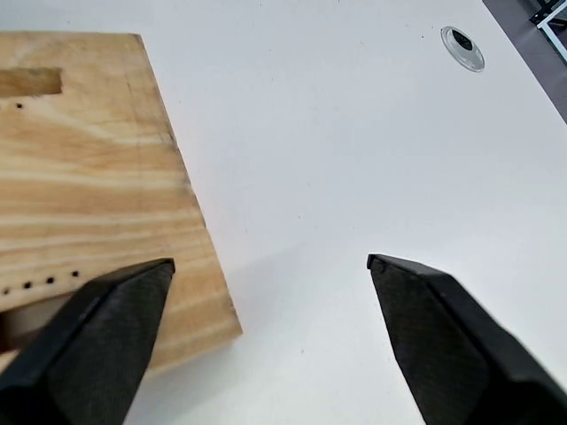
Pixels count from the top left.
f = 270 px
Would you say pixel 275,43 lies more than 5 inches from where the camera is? yes
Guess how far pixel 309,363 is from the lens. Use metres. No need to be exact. I'd say 0.13 metres.
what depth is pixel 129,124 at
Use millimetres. It's about 111 millimetres away.
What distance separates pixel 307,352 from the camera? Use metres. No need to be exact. About 0.13 metres.
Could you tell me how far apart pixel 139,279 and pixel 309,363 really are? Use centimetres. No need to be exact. Close to 9 centimetres.
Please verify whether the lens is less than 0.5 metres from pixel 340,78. yes
